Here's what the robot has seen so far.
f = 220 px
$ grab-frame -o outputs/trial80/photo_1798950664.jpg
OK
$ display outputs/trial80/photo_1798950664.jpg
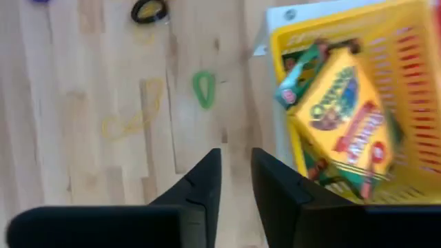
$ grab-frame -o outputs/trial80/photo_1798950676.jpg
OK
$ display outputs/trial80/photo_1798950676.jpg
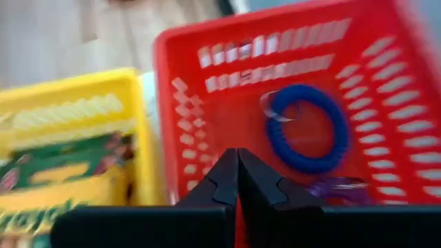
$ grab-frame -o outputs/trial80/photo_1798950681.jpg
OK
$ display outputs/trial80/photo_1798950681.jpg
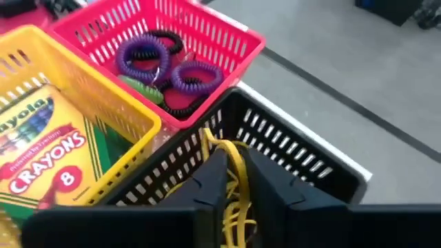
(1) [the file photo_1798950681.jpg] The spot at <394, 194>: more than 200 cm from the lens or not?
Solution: No
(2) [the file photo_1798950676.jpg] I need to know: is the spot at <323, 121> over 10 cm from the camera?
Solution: Yes
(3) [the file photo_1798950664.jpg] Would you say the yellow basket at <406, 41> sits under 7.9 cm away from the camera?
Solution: No
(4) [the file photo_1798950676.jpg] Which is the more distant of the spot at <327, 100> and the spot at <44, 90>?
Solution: spot at <327, 100>
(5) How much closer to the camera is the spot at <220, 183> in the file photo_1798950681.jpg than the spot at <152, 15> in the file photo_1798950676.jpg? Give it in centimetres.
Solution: 26.9
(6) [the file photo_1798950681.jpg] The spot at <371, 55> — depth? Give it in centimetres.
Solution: 175.6
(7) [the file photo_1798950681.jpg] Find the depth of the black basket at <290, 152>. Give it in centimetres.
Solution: 17.1
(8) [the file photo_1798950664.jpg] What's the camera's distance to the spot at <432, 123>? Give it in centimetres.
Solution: 17.0
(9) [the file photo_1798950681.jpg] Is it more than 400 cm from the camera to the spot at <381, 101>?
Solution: No
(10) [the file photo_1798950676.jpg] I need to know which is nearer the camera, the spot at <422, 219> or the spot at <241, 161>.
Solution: spot at <422, 219>
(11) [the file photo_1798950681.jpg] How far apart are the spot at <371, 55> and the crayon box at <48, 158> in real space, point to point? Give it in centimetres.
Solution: 215.2
